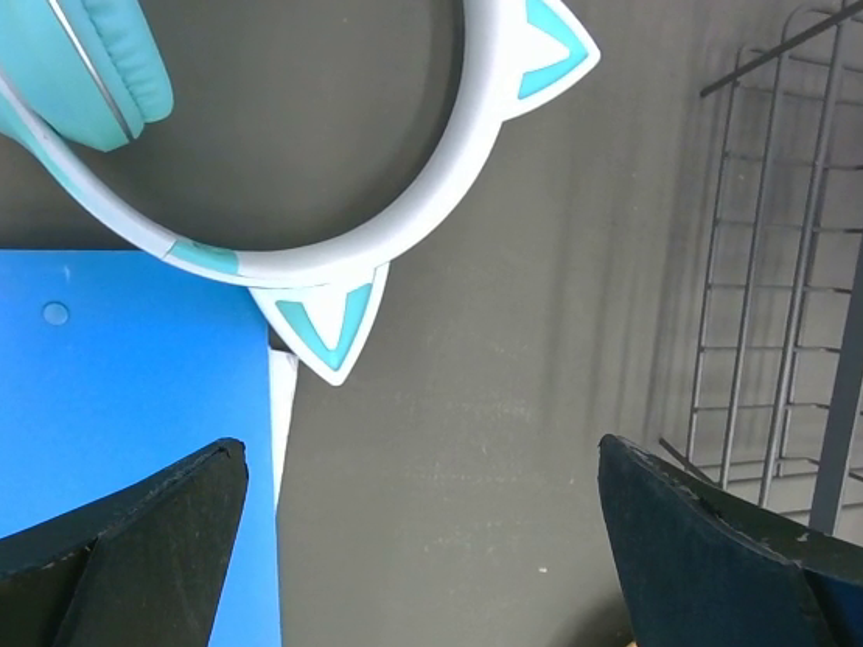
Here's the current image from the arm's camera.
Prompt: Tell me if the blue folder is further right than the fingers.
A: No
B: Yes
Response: A

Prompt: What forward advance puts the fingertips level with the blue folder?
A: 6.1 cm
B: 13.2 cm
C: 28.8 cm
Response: A

